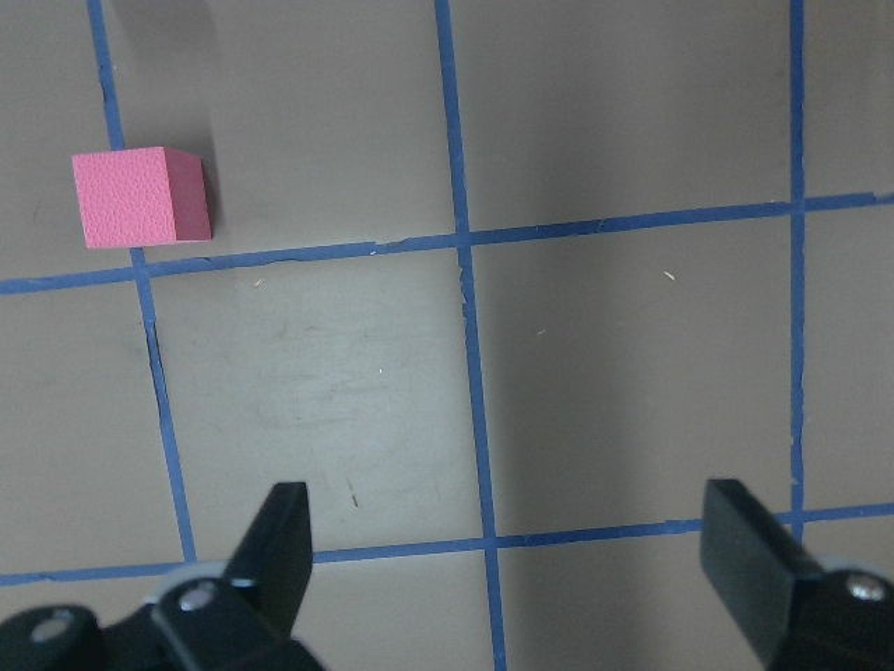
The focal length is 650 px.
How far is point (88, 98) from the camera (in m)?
0.460
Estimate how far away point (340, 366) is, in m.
0.491
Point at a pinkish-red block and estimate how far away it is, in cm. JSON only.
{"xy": [141, 196], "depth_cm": 41.2}
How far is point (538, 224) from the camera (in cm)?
47.0
